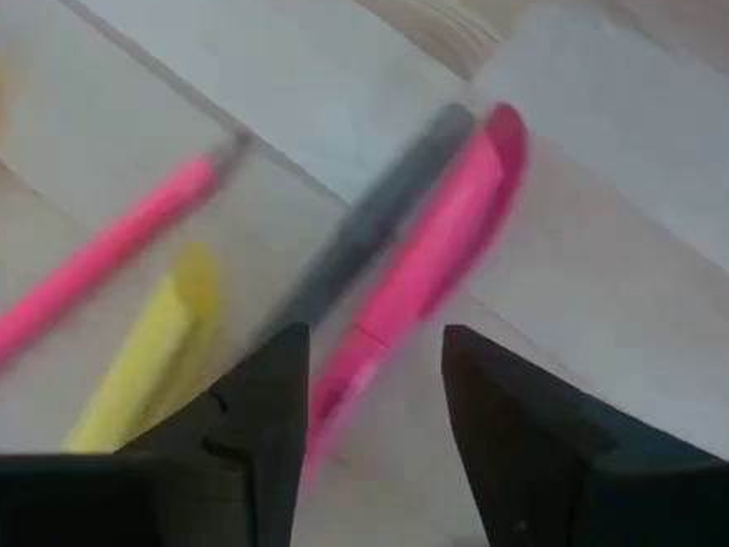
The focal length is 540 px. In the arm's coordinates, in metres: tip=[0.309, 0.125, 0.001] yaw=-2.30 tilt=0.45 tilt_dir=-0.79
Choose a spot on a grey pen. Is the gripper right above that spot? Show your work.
Grey pen: pixel (366, 224)
Where the gripper would land: (370, 339)
Gap right in the image ≈ 0.000 m
Gap up in the image ≈ 0.027 m
Image right, in the arm's axes = (cos(yaw), sin(yaw)) = (cos(-2.30), sin(-2.30)) = (-0.666, -0.746)
Image up, in the arm's axes = (-sin(yaw), cos(yaw)) = (0.746, -0.666)
Move = gap right · image right + gap up · image up = 0.000 · (-0.666, -0.746) + 0.027 · (0.746, -0.666) = (0.020, -0.018) m
Target = tip + move = (0.309, 0.125) + (0.020, -0.018) = (0.329, 0.107) m
Length of the move = √(0.020² + (-0.018)²) = 0.027 m
Lined up (within 0.02 m)? 0.027 ≥ 0.02, so no
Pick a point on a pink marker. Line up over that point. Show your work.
Pink marker: pixel (433, 257)
Where the gripper would land: (370, 339)
Gap right in the image ≈ 0.015 m
Gap up in the image ≈ 0.019 m
Image right, in the arm's axes = (cos(yaw), sin(yaw)) = (cos(-2.30), sin(-2.30)) = (-0.666, -0.746)
Image up, in the arm's axes = (-sin(yaw), cos(yaw)) = (0.746, -0.666)
Move = gap right · image right + gap up · image up = 0.015 · (-0.666, -0.746) + 0.019 · (0.746, -0.666) = (0.004, -0.024) m
Target = tip + move = (0.309, 0.125) + (0.004, -0.024) = (0.313, 0.101) m
Length of the move = √(0.004² + (-0.024)²) = 0.024 m
Lined up before moving (within 0.02 m)? 0.024 ≥ 0.02, so no
